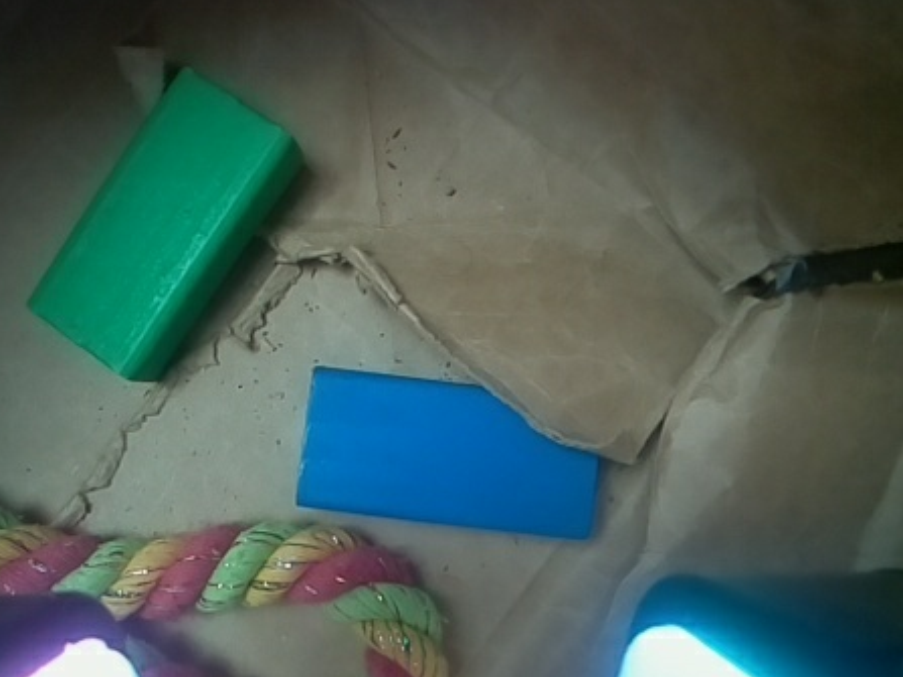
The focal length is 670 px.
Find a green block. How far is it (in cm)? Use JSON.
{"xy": [207, 168], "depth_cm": 13.6}
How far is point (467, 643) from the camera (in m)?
0.14
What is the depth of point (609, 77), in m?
0.14
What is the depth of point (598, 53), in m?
0.14
